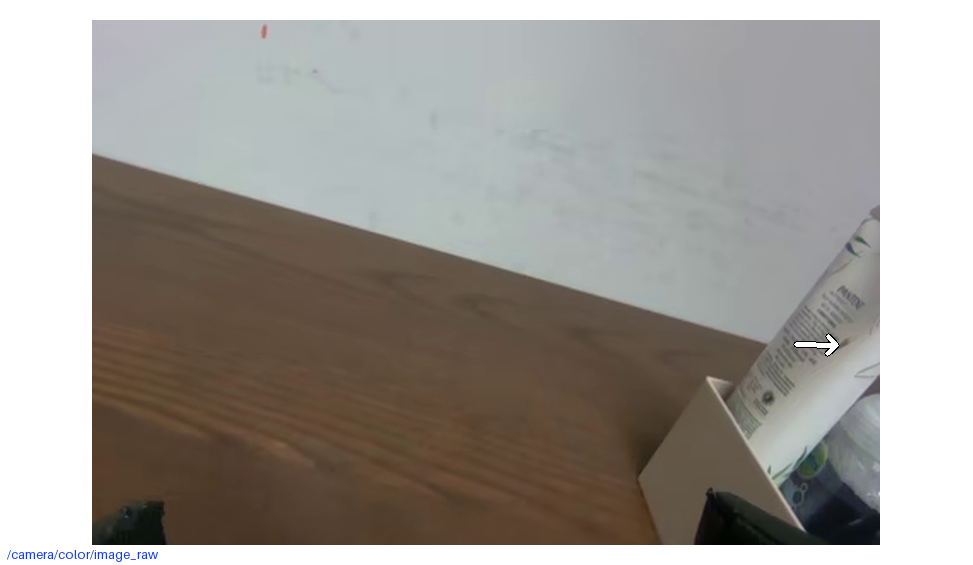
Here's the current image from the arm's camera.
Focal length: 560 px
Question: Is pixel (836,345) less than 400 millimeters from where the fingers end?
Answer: Yes.

